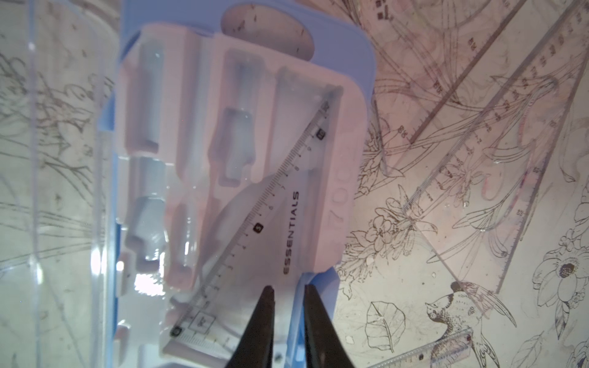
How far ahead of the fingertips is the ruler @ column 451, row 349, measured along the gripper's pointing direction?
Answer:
About 3.6 centimeters.
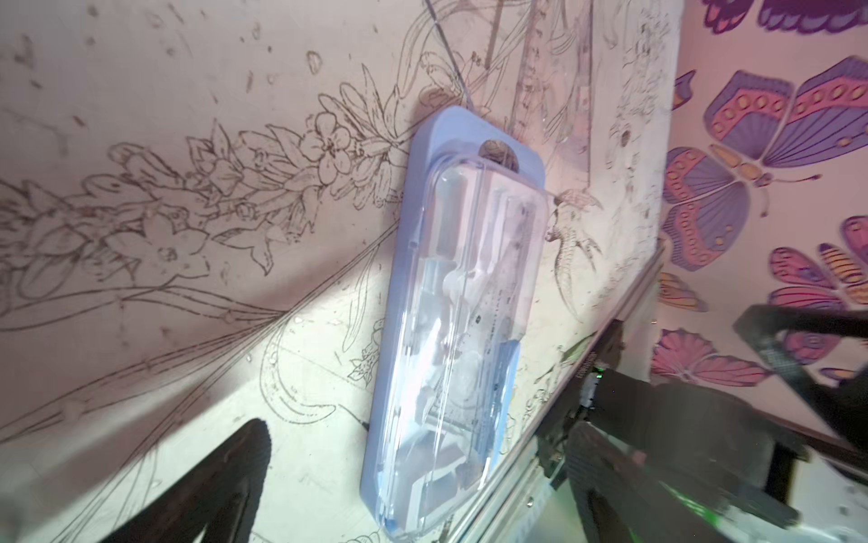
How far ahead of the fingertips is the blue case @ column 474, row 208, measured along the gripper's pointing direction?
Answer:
About 8.3 centimeters.
